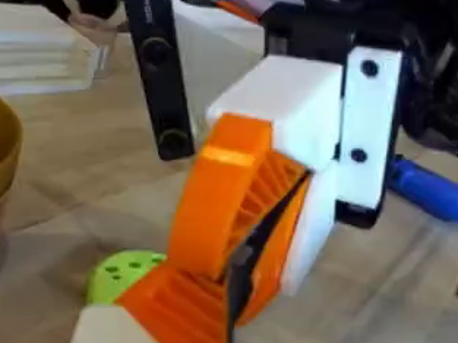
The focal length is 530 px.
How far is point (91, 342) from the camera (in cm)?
11.1
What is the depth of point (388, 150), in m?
0.226
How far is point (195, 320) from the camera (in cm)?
12.2
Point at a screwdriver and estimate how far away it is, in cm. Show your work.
Location: (438, 195)
Opposite edges: (430, 213), (448, 179)
Apparent size = √((448 - 430)² + (213 - 179)²) = 38 px
True size ≈ 4.7 cm
Depth = focal length × true size / apparent size = 530 × 4.7 / 38 = 65.6 cm
